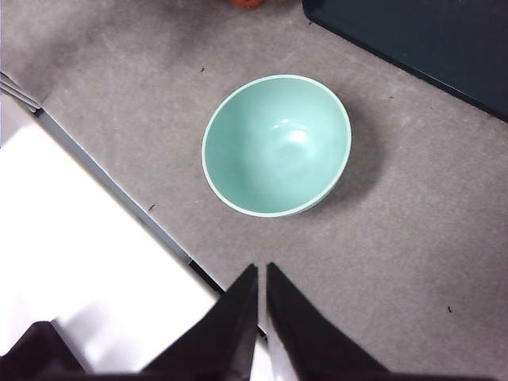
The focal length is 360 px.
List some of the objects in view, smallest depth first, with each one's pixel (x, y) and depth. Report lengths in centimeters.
1. black tray: [459, 48], 31.2 cm
2. mint green bowl: [278, 145], 33.5 cm

